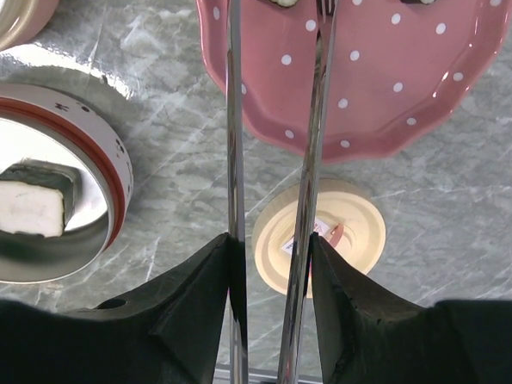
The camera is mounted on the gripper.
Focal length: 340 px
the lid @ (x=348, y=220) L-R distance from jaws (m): right: 0.06
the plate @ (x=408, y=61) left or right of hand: right
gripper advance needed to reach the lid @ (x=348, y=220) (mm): 90
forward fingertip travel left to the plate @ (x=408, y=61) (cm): 14
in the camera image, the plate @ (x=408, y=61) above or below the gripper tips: above
